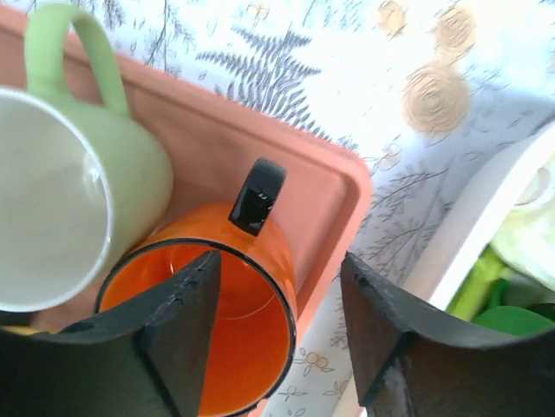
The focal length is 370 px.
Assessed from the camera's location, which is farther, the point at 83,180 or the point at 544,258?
the point at 83,180

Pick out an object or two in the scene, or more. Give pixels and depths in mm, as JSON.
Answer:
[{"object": "orange mug", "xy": [249, 339], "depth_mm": 215}, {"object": "green mug", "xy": [10, 200], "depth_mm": 178}, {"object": "salmon tray", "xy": [210, 122], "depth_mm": 225}]

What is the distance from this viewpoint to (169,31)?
23.1 cm

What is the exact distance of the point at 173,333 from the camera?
0.09 m

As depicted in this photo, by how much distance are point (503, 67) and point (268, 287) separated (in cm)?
20.2

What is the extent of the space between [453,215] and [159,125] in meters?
0.19

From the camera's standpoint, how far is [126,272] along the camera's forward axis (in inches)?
6.54

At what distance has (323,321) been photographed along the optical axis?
26.8 cm

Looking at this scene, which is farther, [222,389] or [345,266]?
[222,389]

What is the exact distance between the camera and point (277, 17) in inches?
8.91

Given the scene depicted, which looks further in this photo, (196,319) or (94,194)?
(94,194)

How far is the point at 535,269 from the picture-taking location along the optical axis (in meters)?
0.18

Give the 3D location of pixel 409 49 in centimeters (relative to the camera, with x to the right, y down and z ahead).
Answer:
(8.1, -9.7, 22.6)

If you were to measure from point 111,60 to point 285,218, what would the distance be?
128 mm

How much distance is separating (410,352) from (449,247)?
13.8 centimetres

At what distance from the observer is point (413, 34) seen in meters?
0.22

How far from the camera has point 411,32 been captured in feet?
0.74

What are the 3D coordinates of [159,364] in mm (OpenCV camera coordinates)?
(-25, 33, 79)
